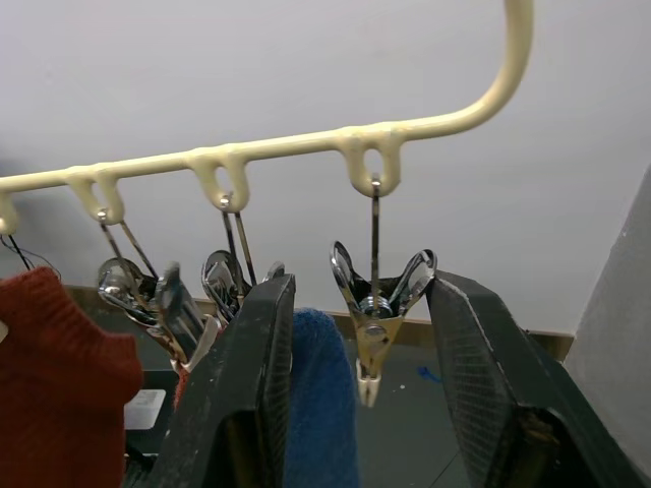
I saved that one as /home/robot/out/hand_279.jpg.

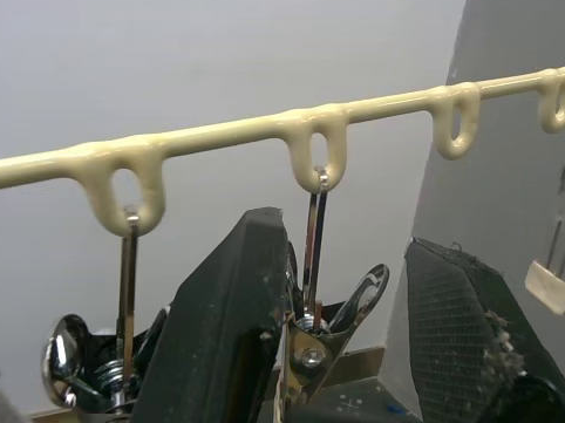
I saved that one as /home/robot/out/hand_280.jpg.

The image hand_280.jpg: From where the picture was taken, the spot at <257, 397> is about 67 mm away.
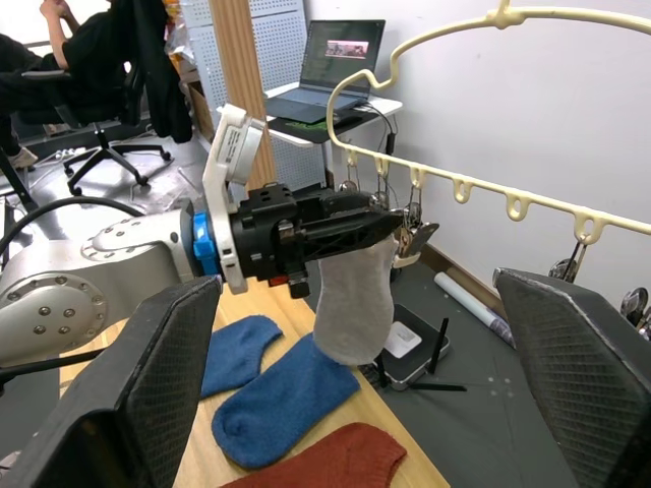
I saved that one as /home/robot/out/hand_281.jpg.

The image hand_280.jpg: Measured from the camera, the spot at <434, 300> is 84 mm away.
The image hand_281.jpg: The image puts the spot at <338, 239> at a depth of 253 mm.
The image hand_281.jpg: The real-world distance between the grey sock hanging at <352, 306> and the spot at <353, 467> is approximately 136 mm.
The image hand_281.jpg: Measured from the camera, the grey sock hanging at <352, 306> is 375 mm away.
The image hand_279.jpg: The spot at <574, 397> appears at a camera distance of 61 mm.
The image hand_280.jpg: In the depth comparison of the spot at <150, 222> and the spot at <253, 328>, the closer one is the spot at <253, 328>.
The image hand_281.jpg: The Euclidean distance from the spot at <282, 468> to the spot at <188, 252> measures 215 mm.
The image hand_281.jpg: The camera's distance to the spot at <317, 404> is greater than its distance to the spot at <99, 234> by 140 mm.
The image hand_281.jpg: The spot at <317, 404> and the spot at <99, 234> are 248 mm apart.
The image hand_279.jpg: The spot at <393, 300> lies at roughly 122 mm from the camera.
